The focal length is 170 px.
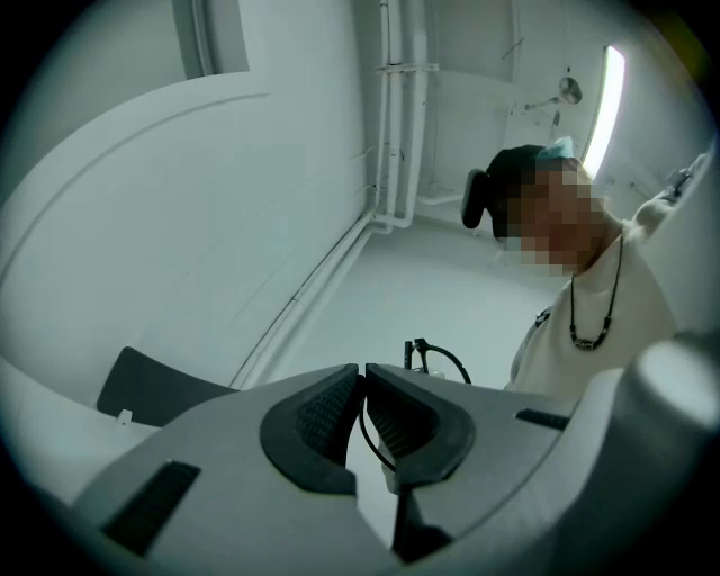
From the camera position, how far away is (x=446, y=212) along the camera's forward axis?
6.137ft

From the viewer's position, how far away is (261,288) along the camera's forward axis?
0.77 meters

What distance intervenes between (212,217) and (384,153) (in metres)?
1.42

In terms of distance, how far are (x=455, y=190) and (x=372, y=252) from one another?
1244 millimetres

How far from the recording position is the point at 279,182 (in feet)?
2.24

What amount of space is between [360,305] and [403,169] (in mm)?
1302

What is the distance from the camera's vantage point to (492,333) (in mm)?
1164

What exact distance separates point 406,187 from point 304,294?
1346mm

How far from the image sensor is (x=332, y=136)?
2.863ft

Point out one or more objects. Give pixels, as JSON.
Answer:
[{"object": "glasses", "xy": [435, 359]}]

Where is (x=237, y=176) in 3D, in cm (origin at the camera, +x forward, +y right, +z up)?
(48.8, -44.9, 39.6)

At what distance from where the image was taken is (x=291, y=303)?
0.99m

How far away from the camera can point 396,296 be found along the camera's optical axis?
136.4 cm

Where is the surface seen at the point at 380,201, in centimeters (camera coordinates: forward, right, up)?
(164.5, 22.1, 83.5)

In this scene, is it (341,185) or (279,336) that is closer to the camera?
(279,336)

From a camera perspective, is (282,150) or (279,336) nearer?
(282,150)

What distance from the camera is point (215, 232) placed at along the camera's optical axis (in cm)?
48.7

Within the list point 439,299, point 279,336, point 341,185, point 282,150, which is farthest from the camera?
point 439,299
